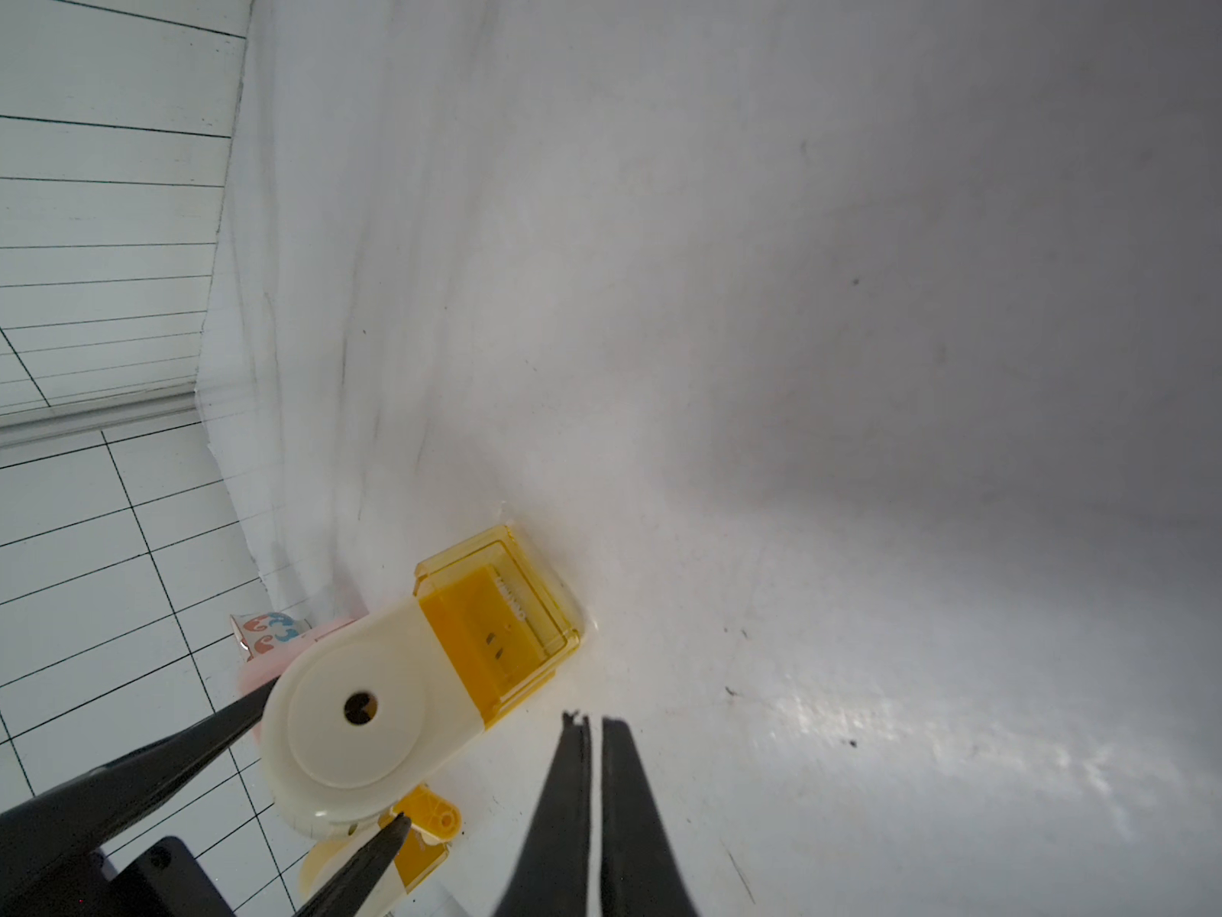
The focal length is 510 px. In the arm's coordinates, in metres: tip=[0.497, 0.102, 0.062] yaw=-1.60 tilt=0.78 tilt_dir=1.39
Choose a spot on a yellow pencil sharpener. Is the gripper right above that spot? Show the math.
Yellow pencil sharpener: at (357, 715)
Going straight down, the gripper lands at: (727, 636)
Gap right in the image ≈ -0.077 m
Gap up in the image ≈ -0.033 m
Image right, in the arm's axes = (cos(yaw), sin(yaw)) = (cos(-1.60), sin(-1.60)) = (-0.029, -1.000)
Image up, in the arm's axes = (-sin(yaw), cos(yaw)) = (1.000, -0.029)
Move = gap right × image right + gap up × image up = -0.077 × (-0.029, -1.000) + (-0.033) × (1.000, -0.029) = (-0.031, 0.078) m
New position = tip + move = (0.497, 0.102) + (-0.031, 0.078) = (0.466, 0.180) m
Distance to move = √((-0.031)² + 0.078²) = 0.084 m
Lined up (within 0.02 m)? 0.084 ≥ 0.02, so no
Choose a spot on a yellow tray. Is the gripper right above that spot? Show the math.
Yellow tray: at (516, 608)
Going straight down, the gripper lands at: (727, 636)
Gap right in the image ≈ -0.067 m
Gap up in the image ≈ -0.020 m, ignoring height (the point only appears above the landing spot because of the viewpoint)
Image right, in the arm's axes = (cos(yaw), sin(yaw)) = (cos(-1.60), sin(-1.60)) = (-0.029, -1.000)
Image up, in the arm's axes = (-sin(yaw), cos(yaw)) = (1.000, -0.029)
Move = gap right × image right + gap up × image up = -0.067 × (-0.029, -1.000) + (-0.020) × (1.000, -0.029) = (-0.018, 0.068) m
New position = tip + move = (0.497, 0.102) + (-0.018, 0.068) = (0.479, 0.170) m
Distance to move = √((-0.018)² + 0.068²) = 0.070 m
Lined up (within 0.02 m)? 0.070 ≥ 0.02, so no
